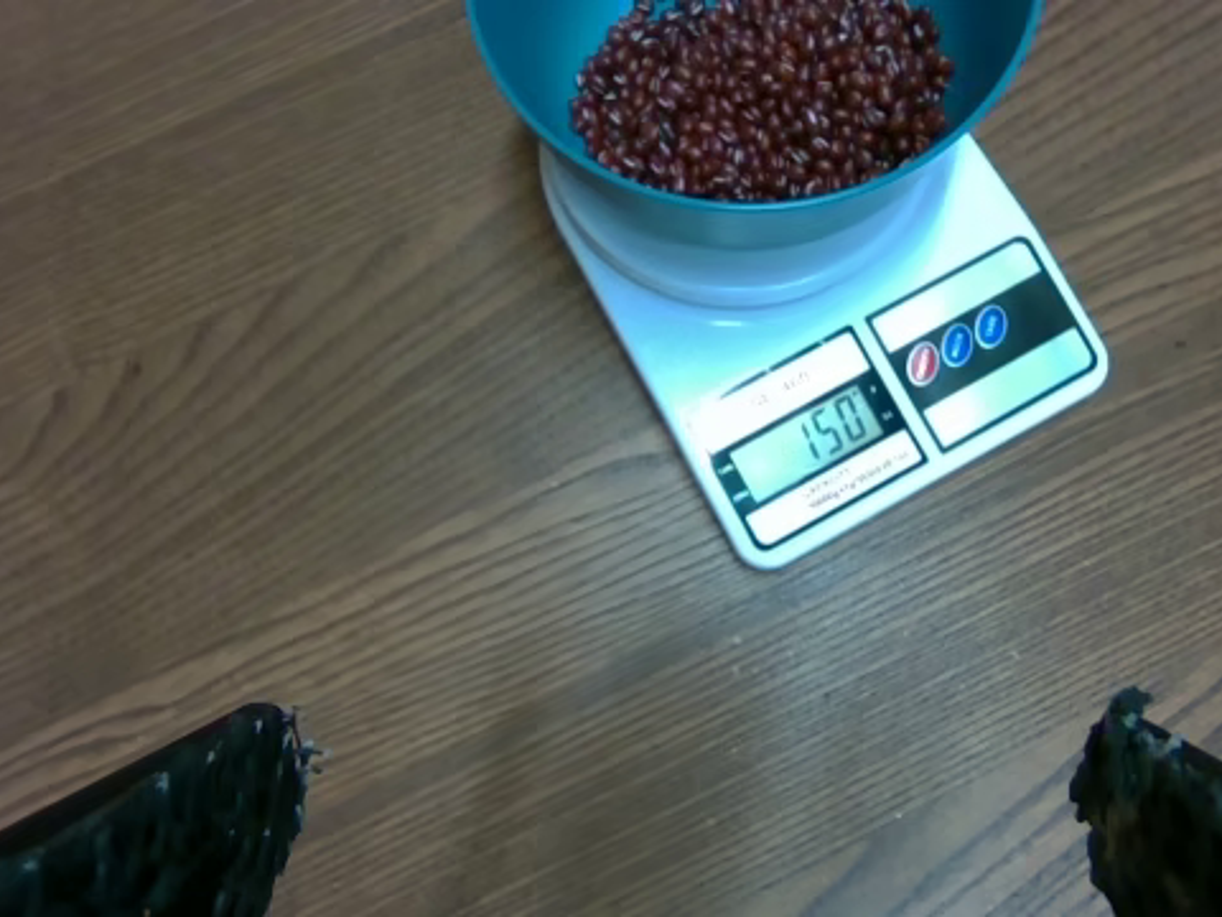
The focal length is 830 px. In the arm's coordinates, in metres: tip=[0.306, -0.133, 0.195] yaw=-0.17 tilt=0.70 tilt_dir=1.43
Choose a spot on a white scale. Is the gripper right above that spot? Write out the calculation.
White scale: pixel (856, 355)
Going straight down, the gripper lands at: (714, 693)
Gap right in the image: about 0.050 m
Gap up in the image: about 0.117 m
Image right, in the arm's axes = (cos(yaw), sin(yaw)) = (cos(-0.17), sin(-0.17)) = (0.986, -0.169)
Image up, in the arm's axes = (-sin(yaw), cos(yaw)) = (0.169, 0.986)
Move = gap right * image right + gap up * image up = 0.050 * (0.986, -0.169) + 0.117 * (0.169, 0.986) = (0.069, 0.107) m
Goal = tip + move = (0.306, -0.133) + (0.069, 0.107) = (0.375, -0.026) m
Distance to move = sqrt(0.069^2 + 0.107^2) = 0.127 m
Lined up (within 0.02 m)? 0.127 >= 0.02, so no
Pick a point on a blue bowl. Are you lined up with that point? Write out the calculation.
Blue bowl: pixel (538, 36)
Going straight down, the gripper lands at: (714, 693)
Gap right in the image: about -0.058 m
Gap up in the image: about 0.207 m
Image right, in the arm's axes = (cos(yaw), sin(yaw)) = (cos(-0.17), sin(-0.17)) = (0.986, -0.169)
Image up, in the arm's axes = (-sin(yaw), cos(yaw)) = (0.169, 0.986)
Move = gap right * image right + gap up * image up = -0.058 * (0.986, -0.169) + 0.207 * (0.169, 0.986) = (-0.022, 0.214) m
Goal = tip + move = (0.306, -0.133) + (-0.022, 0.214) = (0.284, 0.081) m
Distance to move = sqrt((-0.022)^2 + 0.214^2) = 0.215 m
Lined up (within 0.02 m)? 0.215 >= 0.02, so no
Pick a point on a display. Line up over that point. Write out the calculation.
Display: pixel (833, 429)
Going straight down, the gripper lands at: (714, 693)
Gap right in the image: about 0.042 m
Gap up in the image: about 0.091 m
Image right, in the arm's axes = (cos(yaw), sin(yaw)) = (cos(-0.17), sin(-0.17)) = (0.986, -0.169)
Image up, in the arm's axes = (-sin(yaw), cos(yaw)) = (0.169, 0.986)
Move = gap right * image right + gap up * image up = 0.042 * (0.986, -0.169) + 0.091 * (0.169, 0.986) = (0.057, 0.083) m
Goal = tip + move = (0.306, -0.133) + (0.057, 0.083) = (0.363, -0.050) m
Distance to move = sqrt(0.057^2 + 0.083^2) = 0.101 m
Lined up before moving (within 0.02 m)? 0.101 >= 0.02, so no
